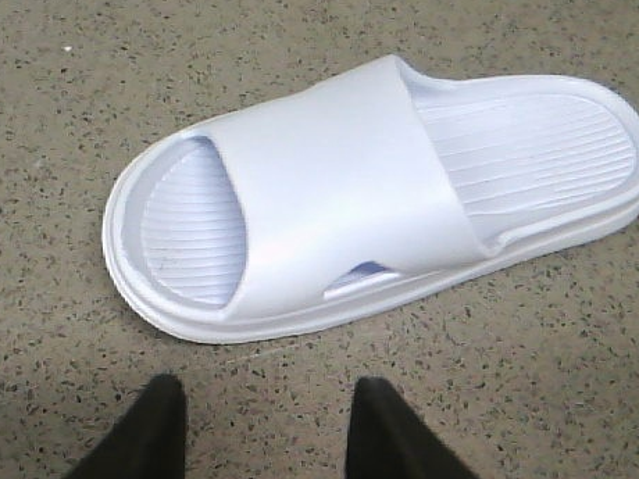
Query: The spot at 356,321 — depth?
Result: 27.7 centimetres or so.
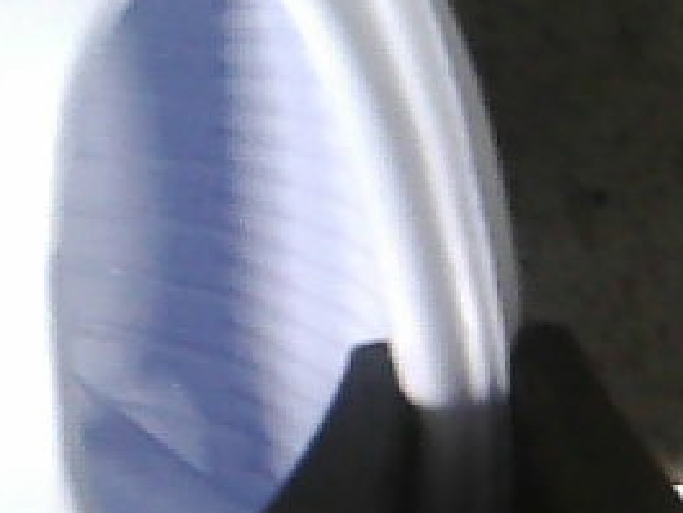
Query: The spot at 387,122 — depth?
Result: 10.7 centimetres or so.
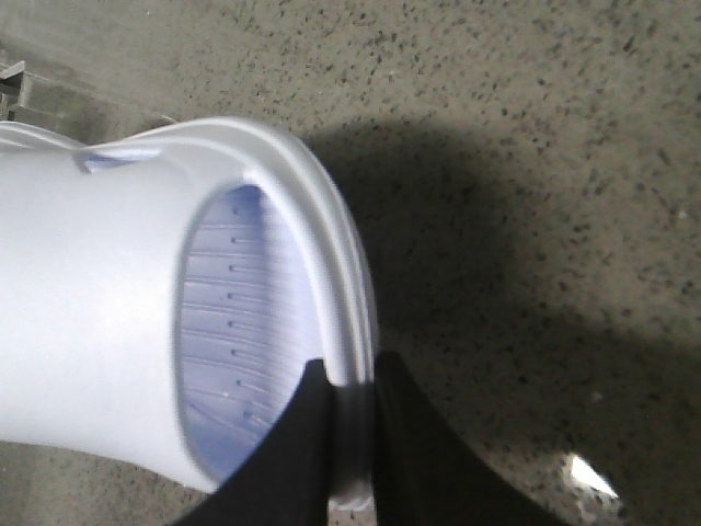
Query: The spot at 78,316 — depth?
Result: 13.4 centimetres or so.
